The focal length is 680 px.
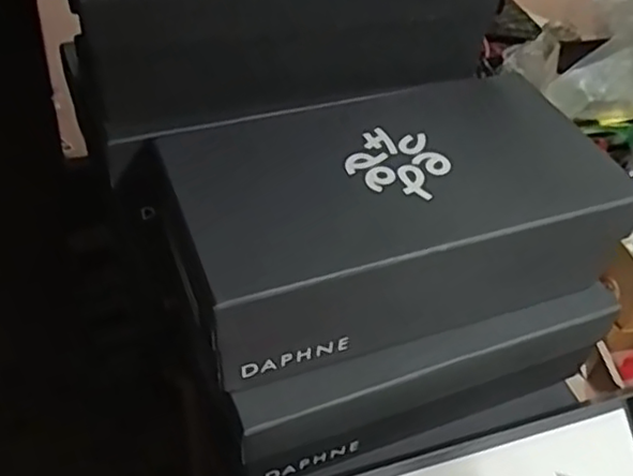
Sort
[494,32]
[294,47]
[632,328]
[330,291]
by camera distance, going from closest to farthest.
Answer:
[330,291] < [294,47] < [632,328] < [494,32]

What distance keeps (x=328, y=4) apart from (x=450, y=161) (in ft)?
0.457

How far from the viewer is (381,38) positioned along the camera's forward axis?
1.696ft

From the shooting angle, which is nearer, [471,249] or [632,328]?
[471,249]

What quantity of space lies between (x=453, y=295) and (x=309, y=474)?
169 mm

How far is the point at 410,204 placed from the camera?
1.469 ft

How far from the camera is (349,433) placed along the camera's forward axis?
47.8cm

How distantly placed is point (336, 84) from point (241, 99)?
7.6 cm

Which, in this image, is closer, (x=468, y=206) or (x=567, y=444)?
(x=468, y=206)

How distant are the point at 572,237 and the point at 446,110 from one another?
0.420 feet

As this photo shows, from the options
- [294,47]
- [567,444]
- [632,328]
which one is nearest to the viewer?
[294,47]

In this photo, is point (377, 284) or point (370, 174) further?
point (370, 174)

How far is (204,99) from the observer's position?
0.527 meters

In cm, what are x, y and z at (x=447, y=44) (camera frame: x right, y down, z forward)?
(10.0, -14.8, 52.9)

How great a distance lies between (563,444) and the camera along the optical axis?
1.819ft

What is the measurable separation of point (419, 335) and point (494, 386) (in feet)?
0.311

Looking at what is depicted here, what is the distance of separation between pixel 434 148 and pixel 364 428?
7.98 inches

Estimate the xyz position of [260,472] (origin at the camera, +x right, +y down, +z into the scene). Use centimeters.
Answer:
(-3.9, 16.5, 47.9)

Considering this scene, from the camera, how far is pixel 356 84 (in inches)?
21.30

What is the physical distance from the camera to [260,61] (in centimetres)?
50.8

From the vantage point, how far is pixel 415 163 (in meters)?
0.473

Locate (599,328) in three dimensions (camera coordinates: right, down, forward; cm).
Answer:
(21.5, 6.9, 52.6)

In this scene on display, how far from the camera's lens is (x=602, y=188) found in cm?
45.2
